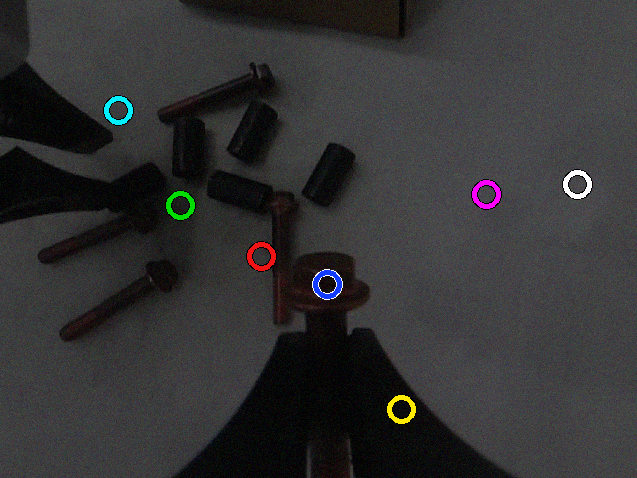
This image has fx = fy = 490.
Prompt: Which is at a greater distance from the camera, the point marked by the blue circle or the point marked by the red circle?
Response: point marked by the red circle

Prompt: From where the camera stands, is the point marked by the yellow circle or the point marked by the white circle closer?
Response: point marked by the yellow circle

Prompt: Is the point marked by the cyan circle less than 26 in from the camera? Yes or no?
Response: Yes

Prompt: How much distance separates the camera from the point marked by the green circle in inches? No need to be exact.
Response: 11

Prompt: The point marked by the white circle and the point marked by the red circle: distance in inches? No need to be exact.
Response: 7

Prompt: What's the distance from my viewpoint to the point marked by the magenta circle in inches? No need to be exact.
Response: 10

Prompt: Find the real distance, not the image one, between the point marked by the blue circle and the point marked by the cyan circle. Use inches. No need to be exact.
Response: 10

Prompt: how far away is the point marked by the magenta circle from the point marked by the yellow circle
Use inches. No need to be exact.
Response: 8

